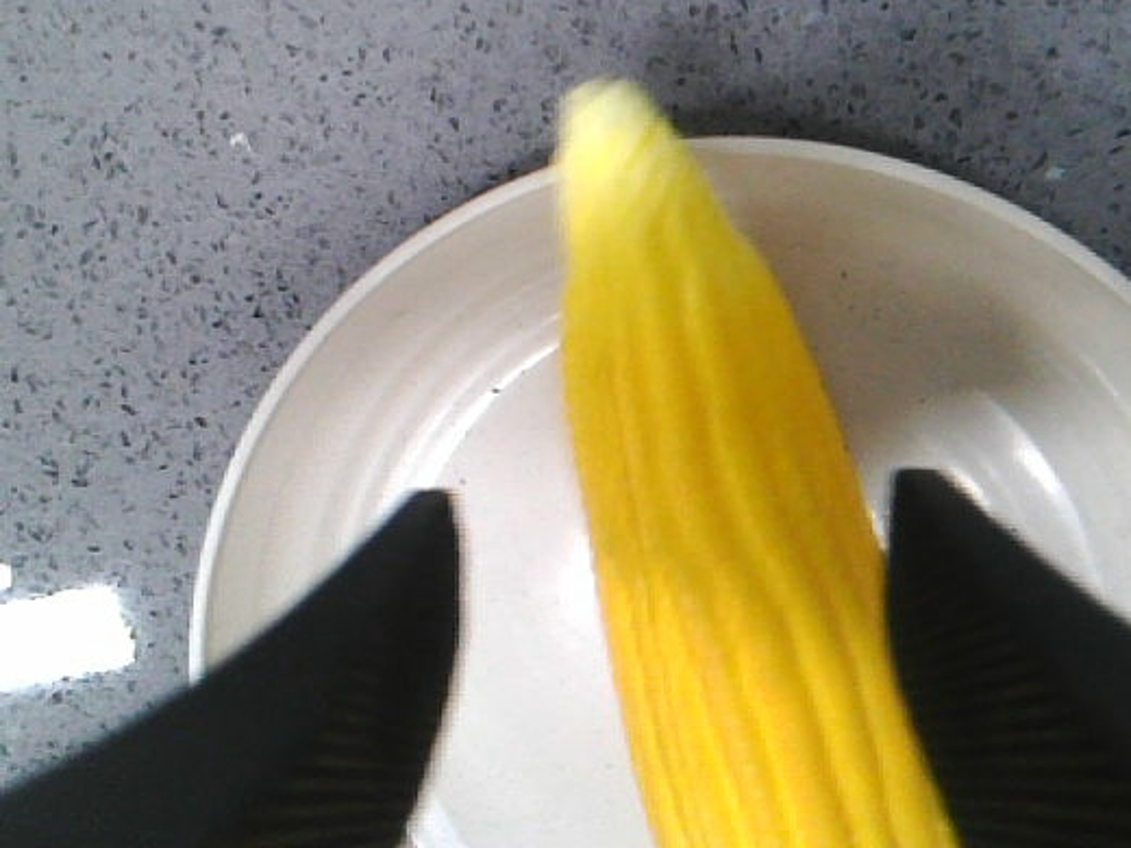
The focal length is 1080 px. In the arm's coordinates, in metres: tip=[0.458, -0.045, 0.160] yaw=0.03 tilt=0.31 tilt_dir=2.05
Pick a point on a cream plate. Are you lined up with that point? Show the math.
Cream plate: at (988, 353)
Spot straight below the gripper: (698, 472)
Error right in the image ≈ 0.046 m
Error up in the image ≈ 0.012 m
Image right, in the arm's axes = (cos(yaw), sin(yaw)) = (cos(0.03), sin(0.03)) = (1.000, 0.030)
Image up, in the arm's axes = (-sin(yaw), cos(yaw)) = (-0.030, 1.000)
Move = error right × image right + error up × image up = 0.046 × (1.000, 0.030) + 0.012 × (-0.030, 1.000) = (0.046, 0.013) m
Goal = tip + move = (0.458, -0.045) + (0.046, 0.013) = (0.504, -0.032) m
Distance to move = √(0.046² + 0.013²) = 0.048 m
Lined up (within 0.02 m)? 0.048 ≥ 0.02, so no
